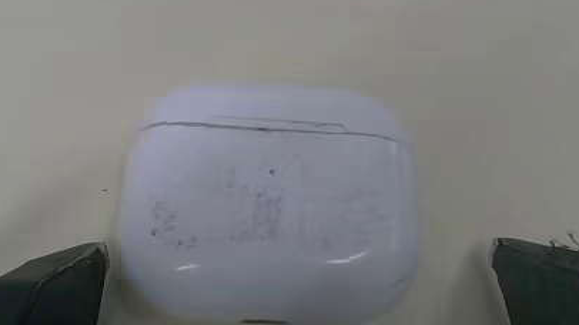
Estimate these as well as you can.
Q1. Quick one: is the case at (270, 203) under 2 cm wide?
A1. Nope.

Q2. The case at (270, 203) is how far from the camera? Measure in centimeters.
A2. 8.9

